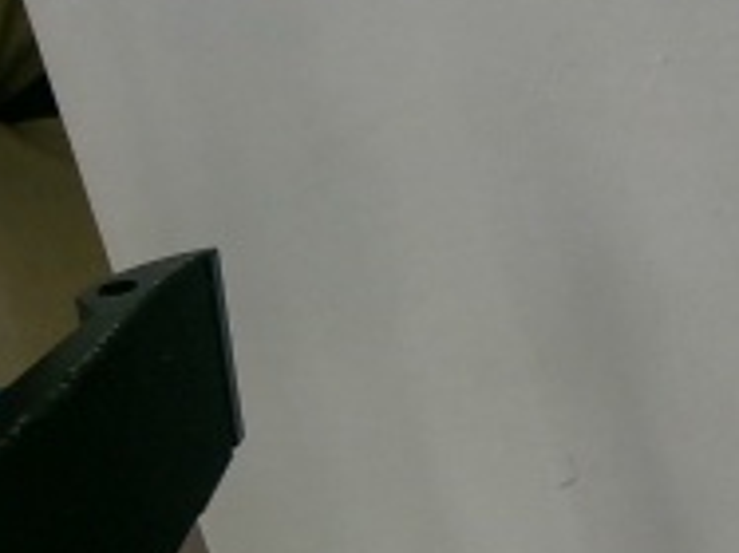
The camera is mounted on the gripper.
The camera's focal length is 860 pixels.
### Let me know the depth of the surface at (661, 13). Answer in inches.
Its depth is about 9 inches.

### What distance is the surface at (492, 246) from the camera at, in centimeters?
Looks like 24 centimeters.

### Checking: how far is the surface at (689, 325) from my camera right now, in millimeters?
It's about 228 millimeters away.

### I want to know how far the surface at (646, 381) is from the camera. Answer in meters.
The depth is 0.23 meters.

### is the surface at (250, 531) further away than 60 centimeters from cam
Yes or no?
no

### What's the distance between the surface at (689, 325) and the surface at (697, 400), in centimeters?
Around 2 centimeters, point to point.

